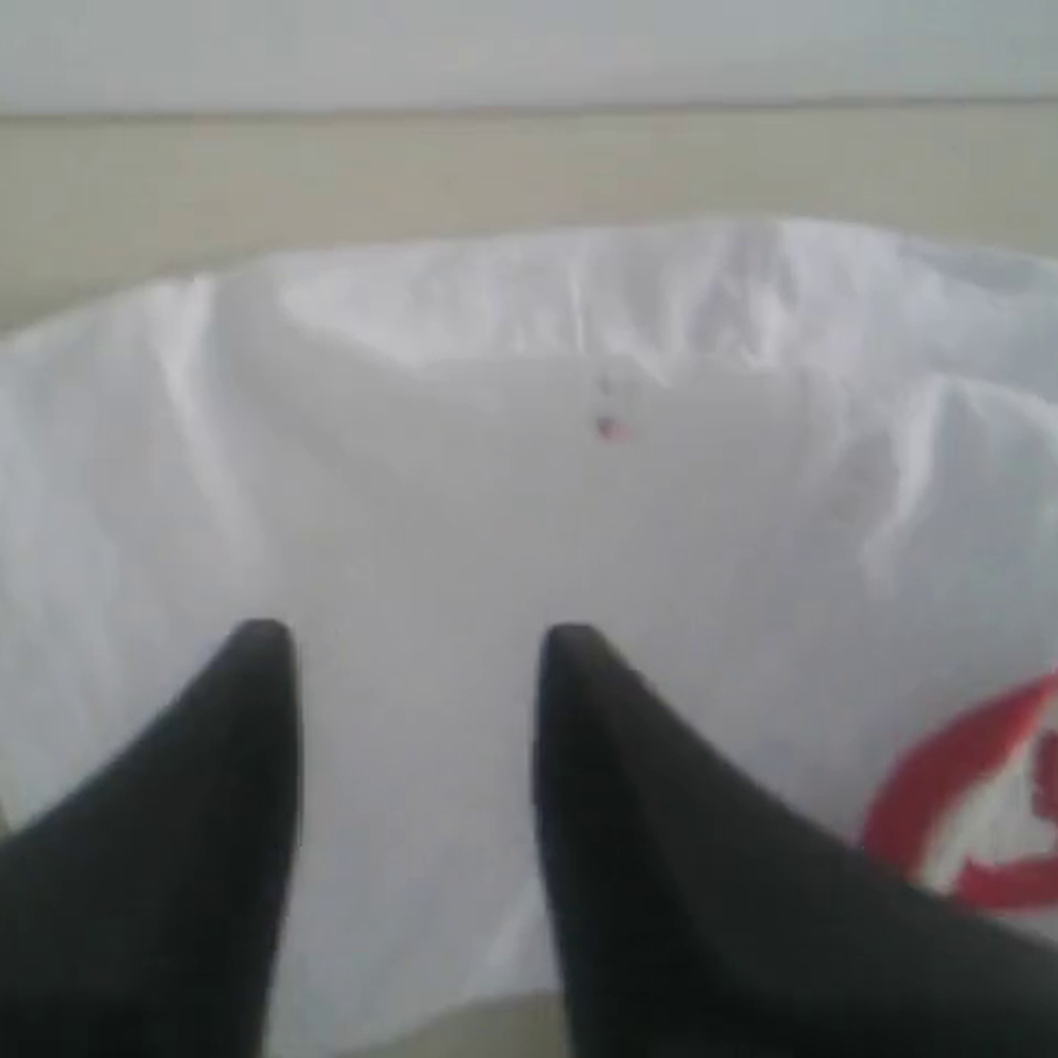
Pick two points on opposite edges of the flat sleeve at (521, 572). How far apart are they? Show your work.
Real size: about 18.7 cm
Edge pixels: (508, 236), (539, 992)
Apparent size = sqrt((539 - 508)^2 + (992 - 236)^2) = 757 px
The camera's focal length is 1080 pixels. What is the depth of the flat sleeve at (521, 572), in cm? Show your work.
Depth = focal length * real size / apparent size = 1080 * 18.7 / 757 = 26.7 cm
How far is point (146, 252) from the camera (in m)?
0.269
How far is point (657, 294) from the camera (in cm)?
29.6
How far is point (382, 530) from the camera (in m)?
0.266
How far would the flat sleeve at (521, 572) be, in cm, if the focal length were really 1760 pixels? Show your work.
Depth = focal length * real size / apparent size = 1760 * 18.7 / 757 = 43.5 cm
